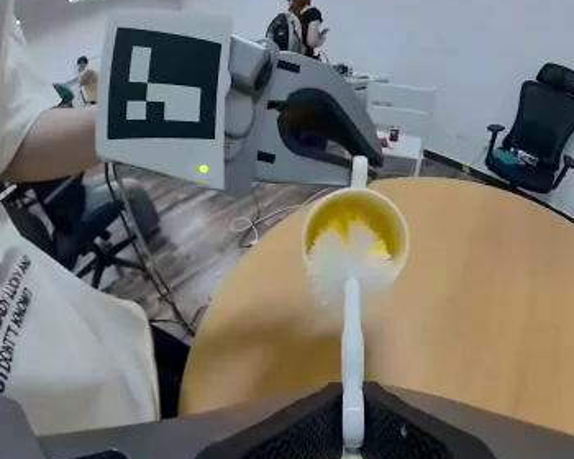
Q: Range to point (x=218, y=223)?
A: Point (x=218, y=223) sits about 184.6 centimeters away.
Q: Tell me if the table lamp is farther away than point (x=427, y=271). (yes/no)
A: I can't spot any table lamp.
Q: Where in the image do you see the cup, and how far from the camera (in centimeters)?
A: (x=358, y=204), 17.8 centimeters
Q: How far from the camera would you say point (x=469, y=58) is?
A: It's 152.5 centimeters away.
